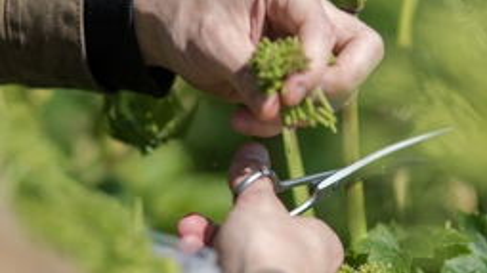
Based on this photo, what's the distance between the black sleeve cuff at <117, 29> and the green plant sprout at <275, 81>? 15.2 cm.
